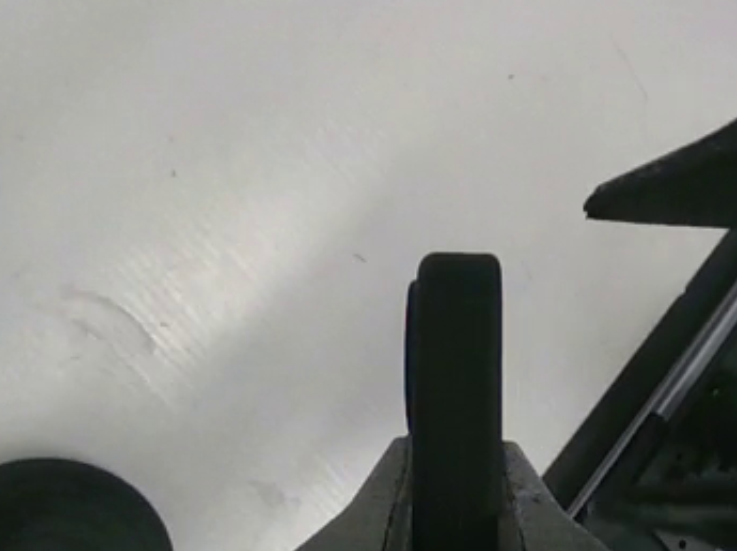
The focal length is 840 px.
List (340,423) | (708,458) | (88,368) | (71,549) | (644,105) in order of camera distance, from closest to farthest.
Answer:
(71,549), (88,368), (340,423), (708,458), (644,105)

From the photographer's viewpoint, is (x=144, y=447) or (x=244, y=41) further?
(x=244, y=41)

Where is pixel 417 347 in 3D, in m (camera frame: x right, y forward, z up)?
(0.007, 0.114, -0.010)

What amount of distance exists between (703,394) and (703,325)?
51 mm

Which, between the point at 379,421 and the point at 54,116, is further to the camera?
the point at 379,421

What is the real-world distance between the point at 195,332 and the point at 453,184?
17.0cm

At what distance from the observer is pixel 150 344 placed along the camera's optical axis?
404 mm

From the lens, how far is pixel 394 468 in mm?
125

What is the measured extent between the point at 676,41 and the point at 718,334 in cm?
20.5

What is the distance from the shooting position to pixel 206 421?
16.07 inches

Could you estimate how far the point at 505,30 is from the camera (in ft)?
1.70

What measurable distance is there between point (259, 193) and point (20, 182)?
4.24 inches

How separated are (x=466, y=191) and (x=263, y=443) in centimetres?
18.5

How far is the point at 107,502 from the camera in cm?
37.6

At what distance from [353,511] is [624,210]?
0.564 feet

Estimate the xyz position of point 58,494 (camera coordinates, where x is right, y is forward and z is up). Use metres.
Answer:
(-0.133, 0.370, -0.095)

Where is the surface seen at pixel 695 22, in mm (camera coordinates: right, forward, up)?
(231, 588, 179)

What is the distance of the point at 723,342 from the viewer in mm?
544

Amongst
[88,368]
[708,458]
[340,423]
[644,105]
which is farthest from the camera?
[644,105]

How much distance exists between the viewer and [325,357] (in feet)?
1.44

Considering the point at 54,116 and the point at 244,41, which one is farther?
the point at 244,41

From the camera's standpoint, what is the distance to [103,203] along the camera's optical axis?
40.6 centimetres

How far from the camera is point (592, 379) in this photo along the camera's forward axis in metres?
0.51
